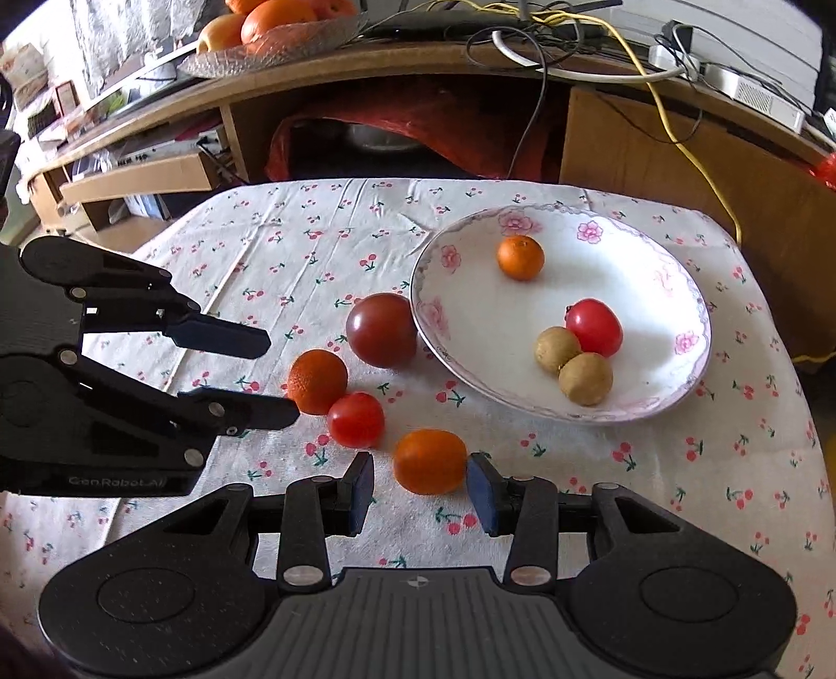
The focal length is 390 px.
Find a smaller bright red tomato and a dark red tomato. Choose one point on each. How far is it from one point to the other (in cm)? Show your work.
Smaller bright red tomato: at (355, 418), depth: about 18.1 cm
Dark red tomato: at (599, 333), depth: about 19.2 cm
Offset across the image: about 13.3 cm
Depth offset = 19.2 - 18.1 = 1.1 cm
Total distance = sqrt(offset across the image^2 + depth offset^2) = sqrt(13.3^2 + 1.1^2) = 13.3 cm
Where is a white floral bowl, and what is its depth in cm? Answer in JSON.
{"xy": [480, 319], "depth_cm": 23.3}
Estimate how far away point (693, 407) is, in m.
0.186
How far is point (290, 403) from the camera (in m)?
0.173
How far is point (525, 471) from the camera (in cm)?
18.0
